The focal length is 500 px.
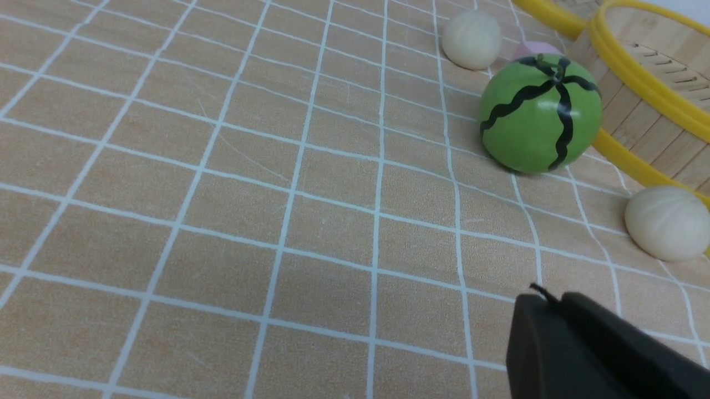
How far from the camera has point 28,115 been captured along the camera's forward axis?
24.9 cm

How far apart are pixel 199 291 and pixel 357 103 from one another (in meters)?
0.181

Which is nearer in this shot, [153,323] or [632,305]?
[153,323]

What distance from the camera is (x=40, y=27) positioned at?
29.6 cm

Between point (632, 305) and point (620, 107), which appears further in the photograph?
point (620, 107)

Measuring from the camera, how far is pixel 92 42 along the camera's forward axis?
0.302 meters

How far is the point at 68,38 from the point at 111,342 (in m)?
0.201

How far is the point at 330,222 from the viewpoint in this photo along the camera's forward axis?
0.859ft

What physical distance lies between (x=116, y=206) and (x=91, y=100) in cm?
7.6

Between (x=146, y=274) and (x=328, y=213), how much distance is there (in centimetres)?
9.5

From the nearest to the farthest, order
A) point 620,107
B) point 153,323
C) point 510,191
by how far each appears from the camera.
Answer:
point 153,323, point 510,191, point 620,107

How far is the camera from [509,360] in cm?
11.8

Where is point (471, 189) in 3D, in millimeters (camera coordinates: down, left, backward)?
(-10, -71, -317)

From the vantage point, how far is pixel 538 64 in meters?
0.301

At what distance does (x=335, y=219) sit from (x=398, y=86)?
153 mm

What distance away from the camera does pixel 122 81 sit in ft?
0.939

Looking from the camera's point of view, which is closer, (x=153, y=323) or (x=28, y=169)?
(x=153, y=323)

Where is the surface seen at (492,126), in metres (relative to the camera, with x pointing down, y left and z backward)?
(-0.051, -0.086, -0.322)

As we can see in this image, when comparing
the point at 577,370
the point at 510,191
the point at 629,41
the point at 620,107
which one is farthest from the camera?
the point at 629,41

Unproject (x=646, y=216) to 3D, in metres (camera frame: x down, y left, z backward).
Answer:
(0.007, -0.184, -0.322)

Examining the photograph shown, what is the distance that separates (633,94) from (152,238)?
337 mm

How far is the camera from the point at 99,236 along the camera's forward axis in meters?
0.216

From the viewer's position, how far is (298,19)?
15.63 inches
